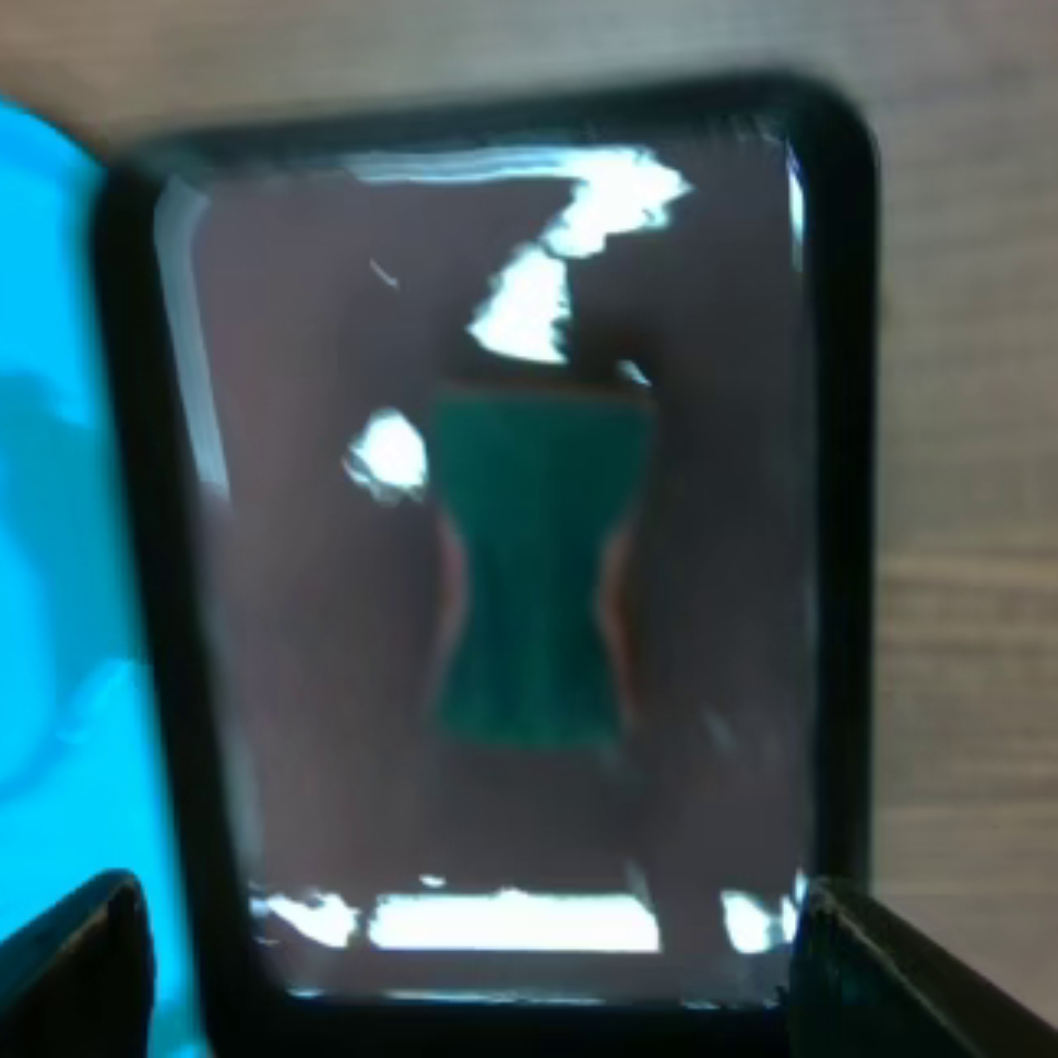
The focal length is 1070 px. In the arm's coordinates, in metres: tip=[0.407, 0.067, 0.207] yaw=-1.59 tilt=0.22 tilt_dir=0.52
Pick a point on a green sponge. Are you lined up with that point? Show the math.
Green sponge: at (535, 450)
Where the gripper would land: (556, 493)
Offset right in the picture ≈ -0.005 m
Offset up in the picture ≈ 0.012 m
Picture right, in the arm's axes = (cos(yaw), sin(yaw)) = (cos(-1.59), sin(-1.59)) = (-0.019, -1.000)
Picture up, in the arm's axes = (-sin(yaw), cos(yaw)) = (1.000, -0.019)
Move = offset right * picture right + offset up * picture up = -0.005 * (-0.019, -1.000) + 0.012 * (1.000, -0.019) = (0.012, 0.005) m
Goal = tip + move = (0.407, 0.067) + (0.012, 0.005) = (0.419, 0.072) m
Distance to move = sqrt(0.012^2 + 0.005^2) = 0.013 m
Lined up (within 0.02 m)? 0.013 < 0.02, so yes
